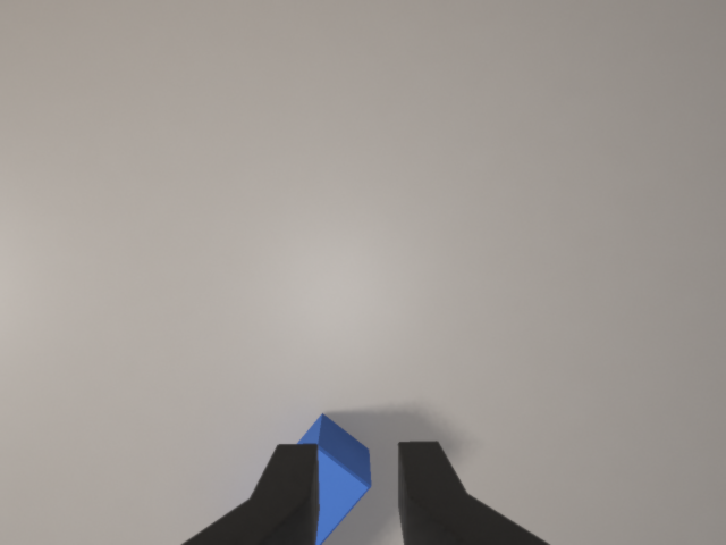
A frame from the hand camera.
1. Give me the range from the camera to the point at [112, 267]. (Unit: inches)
15.1 inches
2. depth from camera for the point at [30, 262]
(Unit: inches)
15.0 inches
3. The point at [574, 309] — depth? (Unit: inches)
15.4 inches
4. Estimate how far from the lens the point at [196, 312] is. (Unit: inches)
15.2 inches
